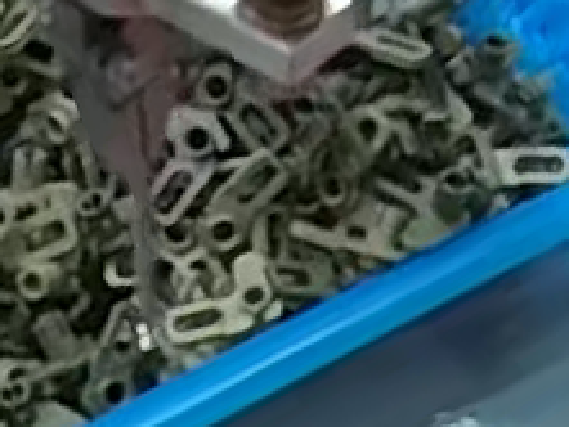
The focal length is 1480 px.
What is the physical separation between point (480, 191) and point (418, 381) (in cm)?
6.3

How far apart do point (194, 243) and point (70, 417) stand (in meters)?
0.054

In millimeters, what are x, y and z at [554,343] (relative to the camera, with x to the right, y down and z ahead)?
(73, 35, 408)

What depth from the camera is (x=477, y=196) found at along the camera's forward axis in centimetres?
35.7

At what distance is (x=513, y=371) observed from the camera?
401 millimetres

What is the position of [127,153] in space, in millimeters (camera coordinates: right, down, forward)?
(-39, -15, 365)

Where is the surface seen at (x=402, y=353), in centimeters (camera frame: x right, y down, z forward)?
(3.2, 3.8, 40.0)

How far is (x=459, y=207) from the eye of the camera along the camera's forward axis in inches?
13.99

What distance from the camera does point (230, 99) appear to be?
0.364 metres

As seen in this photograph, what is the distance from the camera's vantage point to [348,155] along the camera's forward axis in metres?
0.359

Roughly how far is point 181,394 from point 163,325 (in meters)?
0.018

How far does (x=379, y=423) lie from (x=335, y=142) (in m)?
0.078

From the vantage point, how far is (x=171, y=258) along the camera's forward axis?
0.363 metres

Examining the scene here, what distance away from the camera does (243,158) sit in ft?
1.175

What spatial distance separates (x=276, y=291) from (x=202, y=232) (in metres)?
0.030

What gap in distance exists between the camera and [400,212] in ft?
1.176

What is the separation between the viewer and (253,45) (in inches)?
6.95

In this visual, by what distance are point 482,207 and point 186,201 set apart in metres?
0.071
